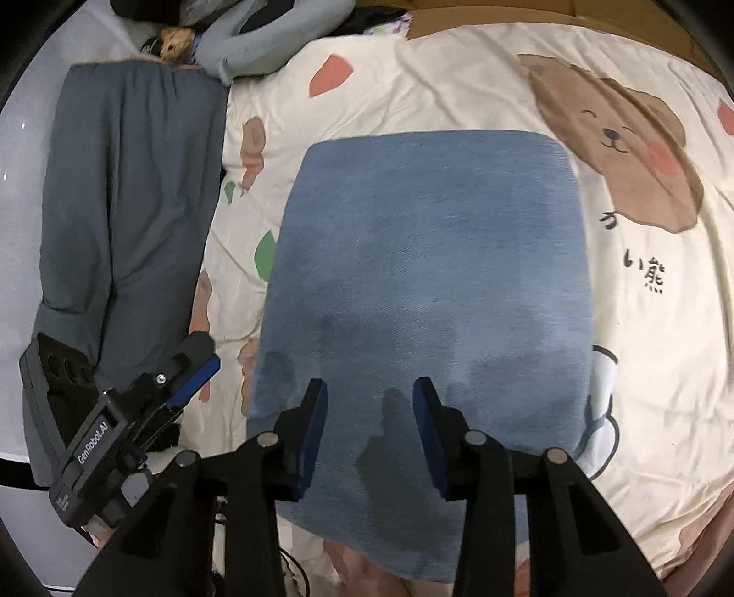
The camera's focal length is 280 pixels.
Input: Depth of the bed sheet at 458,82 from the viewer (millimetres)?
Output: 219 mm
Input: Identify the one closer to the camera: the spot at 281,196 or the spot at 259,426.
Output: the spot at 259,426
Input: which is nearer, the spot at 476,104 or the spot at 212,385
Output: the spot at 476,104
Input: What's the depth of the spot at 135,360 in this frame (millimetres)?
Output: 440 mm
